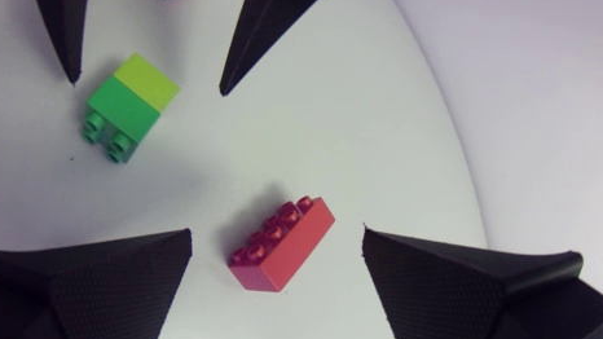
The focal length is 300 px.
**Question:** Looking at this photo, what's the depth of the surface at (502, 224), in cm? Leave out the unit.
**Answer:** 58.4

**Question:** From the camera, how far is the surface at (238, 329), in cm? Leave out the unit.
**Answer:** 14.9

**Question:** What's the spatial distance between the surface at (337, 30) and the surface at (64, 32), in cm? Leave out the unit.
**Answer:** 31.6

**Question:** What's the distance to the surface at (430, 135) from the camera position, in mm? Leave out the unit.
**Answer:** 459

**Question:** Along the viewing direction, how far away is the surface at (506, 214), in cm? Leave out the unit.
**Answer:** 57.4

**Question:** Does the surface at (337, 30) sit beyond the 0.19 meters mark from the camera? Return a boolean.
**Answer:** true

